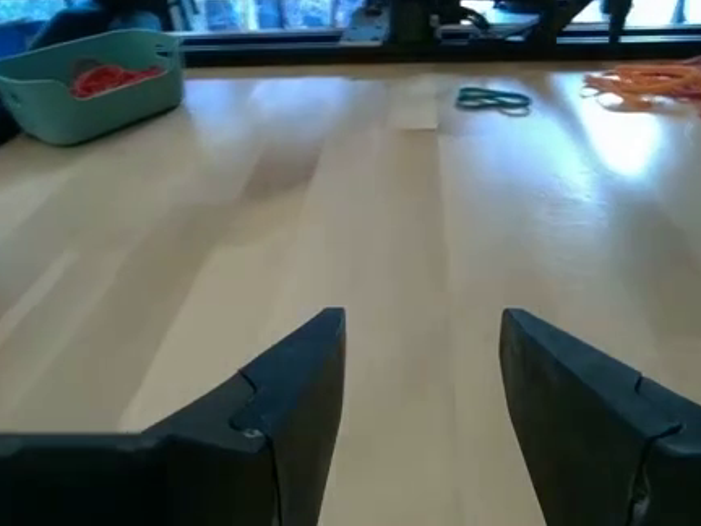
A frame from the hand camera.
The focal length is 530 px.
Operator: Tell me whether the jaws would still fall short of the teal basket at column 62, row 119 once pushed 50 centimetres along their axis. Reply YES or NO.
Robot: NO
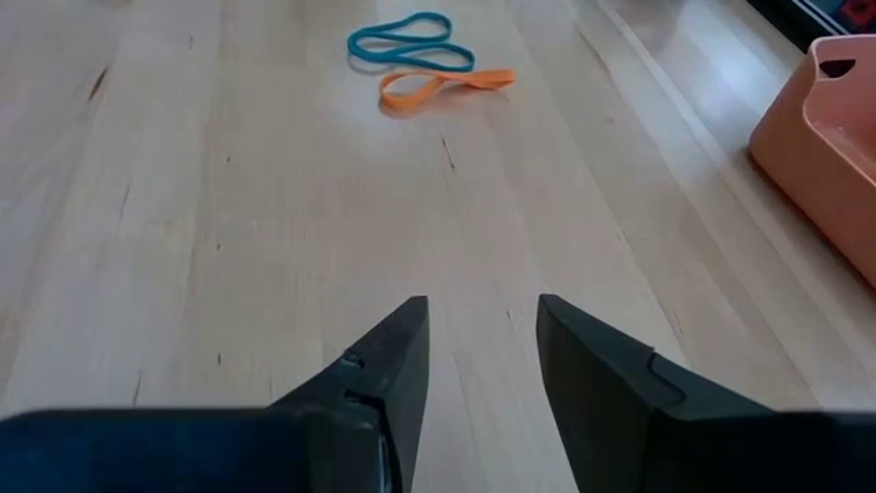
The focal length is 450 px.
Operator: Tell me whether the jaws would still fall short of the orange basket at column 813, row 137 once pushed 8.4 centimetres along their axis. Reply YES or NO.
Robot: YES
